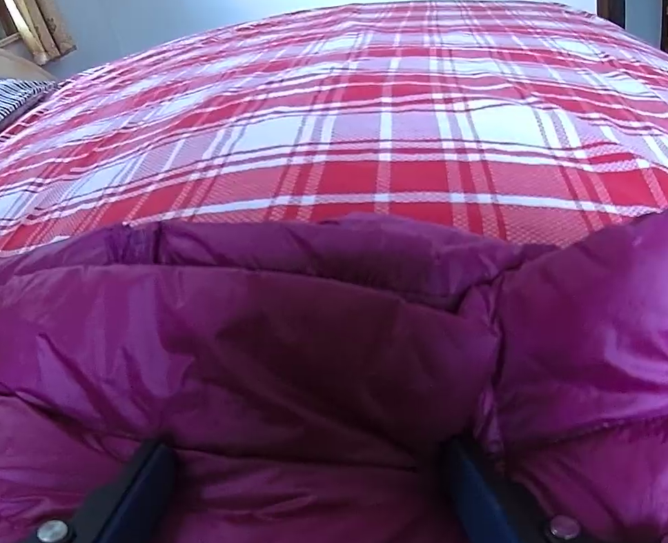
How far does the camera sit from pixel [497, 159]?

23.6cm.

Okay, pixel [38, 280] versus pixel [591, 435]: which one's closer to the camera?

Pixel [591, 435].

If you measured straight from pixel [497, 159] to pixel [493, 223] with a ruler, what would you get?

6.4cm.

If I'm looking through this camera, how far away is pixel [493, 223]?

19.5cm.

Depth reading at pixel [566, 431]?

10.0cm.

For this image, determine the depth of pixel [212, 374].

11.2cm.

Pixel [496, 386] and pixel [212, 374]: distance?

8.1cm.

